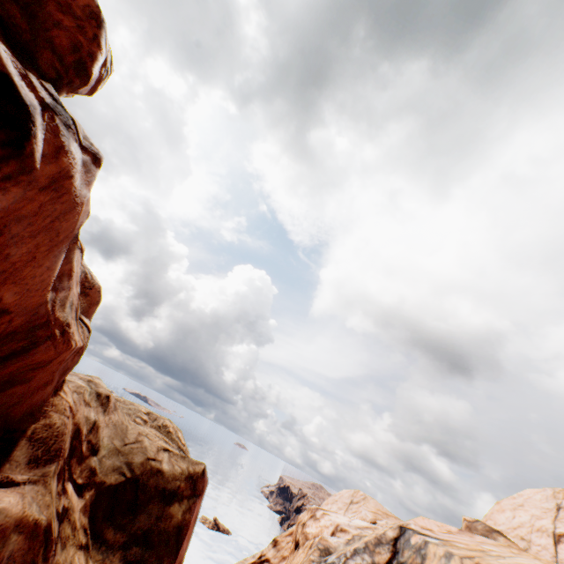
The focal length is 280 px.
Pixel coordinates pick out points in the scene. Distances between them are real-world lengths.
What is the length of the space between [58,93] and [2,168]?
3.11 meters

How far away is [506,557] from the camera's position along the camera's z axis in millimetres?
17078

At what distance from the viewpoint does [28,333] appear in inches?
219

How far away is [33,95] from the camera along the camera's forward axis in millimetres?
3693

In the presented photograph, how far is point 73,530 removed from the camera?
6828mm

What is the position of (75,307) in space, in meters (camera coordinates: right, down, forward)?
(-5.87, 0.71, 8.02)

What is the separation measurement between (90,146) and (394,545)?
93.9 ft

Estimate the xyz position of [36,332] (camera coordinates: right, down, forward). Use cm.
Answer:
(-495, 102, 568)

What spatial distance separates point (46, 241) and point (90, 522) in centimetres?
784

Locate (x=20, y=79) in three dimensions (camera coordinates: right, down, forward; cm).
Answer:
(-321, -248, 346)

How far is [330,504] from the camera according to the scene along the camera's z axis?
63.8m

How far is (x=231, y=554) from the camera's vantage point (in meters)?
73.0

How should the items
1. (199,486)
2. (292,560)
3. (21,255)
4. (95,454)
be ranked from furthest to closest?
1. (292,560)
2. (199,486)
3. (95,454)
4. (21,255)

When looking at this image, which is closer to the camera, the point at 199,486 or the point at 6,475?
the point at 6,475

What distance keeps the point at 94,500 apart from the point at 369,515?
58160mm

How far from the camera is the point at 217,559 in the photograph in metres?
67.6

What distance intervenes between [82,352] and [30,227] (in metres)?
6.02

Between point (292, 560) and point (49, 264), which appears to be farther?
point (292, 560)

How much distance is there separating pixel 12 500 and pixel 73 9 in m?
8.31

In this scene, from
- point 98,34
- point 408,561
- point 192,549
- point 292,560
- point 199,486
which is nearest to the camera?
point 98,34

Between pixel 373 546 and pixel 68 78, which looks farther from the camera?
pixel 373 546

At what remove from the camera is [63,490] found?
6953 millimetres

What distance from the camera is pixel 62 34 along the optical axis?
4.67 meters
